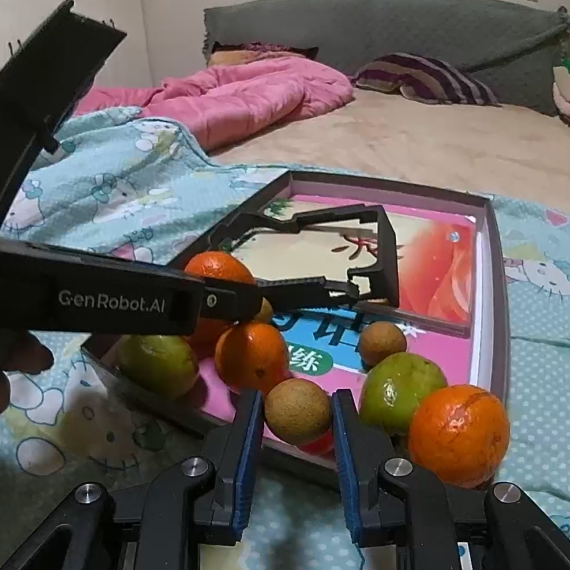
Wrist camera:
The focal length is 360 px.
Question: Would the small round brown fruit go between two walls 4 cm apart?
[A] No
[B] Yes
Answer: [B] Yes

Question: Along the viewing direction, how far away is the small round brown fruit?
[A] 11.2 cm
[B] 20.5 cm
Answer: [A] 11.2 cm

